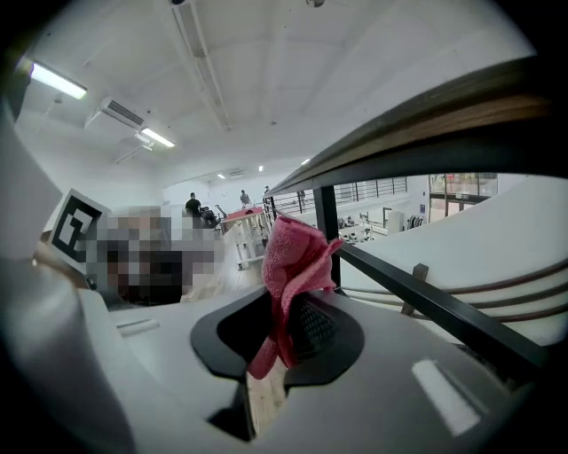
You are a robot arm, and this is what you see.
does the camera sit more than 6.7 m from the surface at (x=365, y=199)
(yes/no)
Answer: no
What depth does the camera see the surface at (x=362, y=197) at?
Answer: 479.5 cm
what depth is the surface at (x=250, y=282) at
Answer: 140.4 cm
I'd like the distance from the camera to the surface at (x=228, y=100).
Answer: 226.0 cm
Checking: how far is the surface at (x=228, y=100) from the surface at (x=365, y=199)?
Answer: 542.6 cm
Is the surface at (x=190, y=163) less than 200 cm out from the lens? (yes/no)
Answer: no
